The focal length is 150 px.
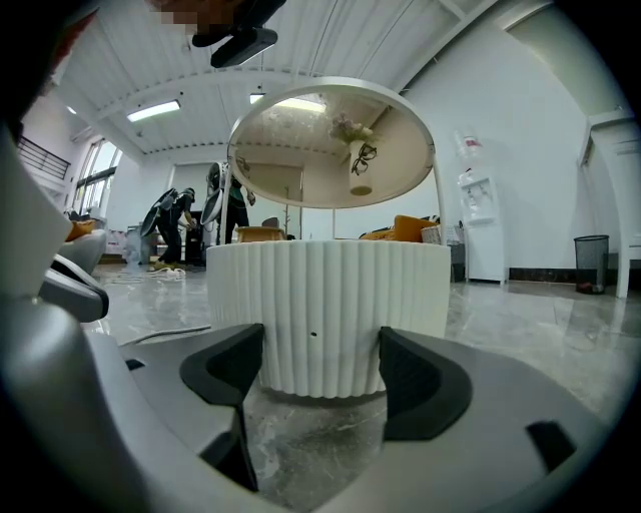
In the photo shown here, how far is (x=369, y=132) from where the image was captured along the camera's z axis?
0.907 ft

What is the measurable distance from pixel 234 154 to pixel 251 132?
0.293 feet

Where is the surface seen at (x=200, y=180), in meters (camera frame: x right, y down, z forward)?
(-2.918, -1.795, 2.957)

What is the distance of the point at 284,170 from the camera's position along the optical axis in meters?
0.43

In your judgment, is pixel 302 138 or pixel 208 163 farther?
pixel 208 163

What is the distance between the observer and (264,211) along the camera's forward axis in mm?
3380

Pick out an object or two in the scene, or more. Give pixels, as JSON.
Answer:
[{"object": "bin", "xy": [590, 249]}]

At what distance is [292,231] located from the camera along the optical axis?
355.1cm

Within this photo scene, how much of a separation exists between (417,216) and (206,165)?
4588 mm

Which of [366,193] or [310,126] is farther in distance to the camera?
[366,193]

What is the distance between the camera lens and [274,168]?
1.361ft

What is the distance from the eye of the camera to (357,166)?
0.42m

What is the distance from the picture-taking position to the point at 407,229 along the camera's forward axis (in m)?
1.19

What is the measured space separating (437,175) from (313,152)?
31.4 cm

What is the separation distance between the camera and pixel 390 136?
271mm

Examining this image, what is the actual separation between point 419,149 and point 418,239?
113.6cm

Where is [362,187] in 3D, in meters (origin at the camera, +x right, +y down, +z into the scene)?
(0.164, -0.253, 0.544)

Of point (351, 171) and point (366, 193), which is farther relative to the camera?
point (366, 193)
